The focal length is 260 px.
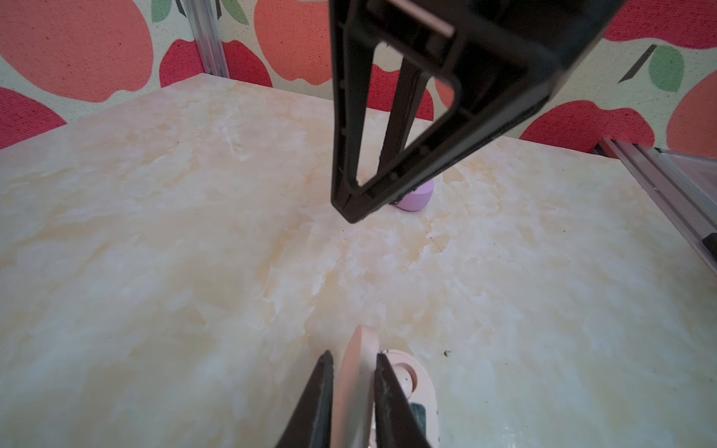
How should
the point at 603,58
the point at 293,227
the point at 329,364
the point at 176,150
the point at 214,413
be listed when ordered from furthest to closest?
the point at 603,58 → the point at 176,150 → the point at 293,227 → the point at 214,413 → the point at 329,364

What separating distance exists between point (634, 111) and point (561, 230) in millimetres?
294

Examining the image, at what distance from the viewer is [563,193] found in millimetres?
298

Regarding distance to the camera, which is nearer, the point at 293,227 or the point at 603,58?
the point at 293,227

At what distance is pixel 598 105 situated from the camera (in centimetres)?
38.9

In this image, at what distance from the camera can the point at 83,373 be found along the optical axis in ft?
0.45

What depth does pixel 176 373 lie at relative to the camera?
0.14 metres

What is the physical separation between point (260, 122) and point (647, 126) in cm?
57.6

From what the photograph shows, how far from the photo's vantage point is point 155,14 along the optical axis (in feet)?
1.37

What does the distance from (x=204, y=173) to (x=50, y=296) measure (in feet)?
0.48

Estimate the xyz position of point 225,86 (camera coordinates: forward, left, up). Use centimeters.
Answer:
(44.3, 23.6, 22.8)

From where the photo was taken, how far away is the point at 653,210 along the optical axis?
28.9 cm

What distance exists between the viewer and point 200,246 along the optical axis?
0.20 m

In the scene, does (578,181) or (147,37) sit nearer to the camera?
(578,181)

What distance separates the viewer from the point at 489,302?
0.19 m

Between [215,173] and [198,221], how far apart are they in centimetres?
7.0

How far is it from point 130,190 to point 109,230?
0.168 ft

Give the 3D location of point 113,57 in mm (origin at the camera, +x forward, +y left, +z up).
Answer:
(376, 373, 237)

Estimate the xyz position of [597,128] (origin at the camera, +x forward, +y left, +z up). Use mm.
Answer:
(409, -377, 142)

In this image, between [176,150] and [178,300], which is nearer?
[178,300]

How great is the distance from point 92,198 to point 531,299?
1.259 feet

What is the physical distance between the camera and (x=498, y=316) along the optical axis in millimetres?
184

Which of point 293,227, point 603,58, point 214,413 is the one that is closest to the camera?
point 214,413
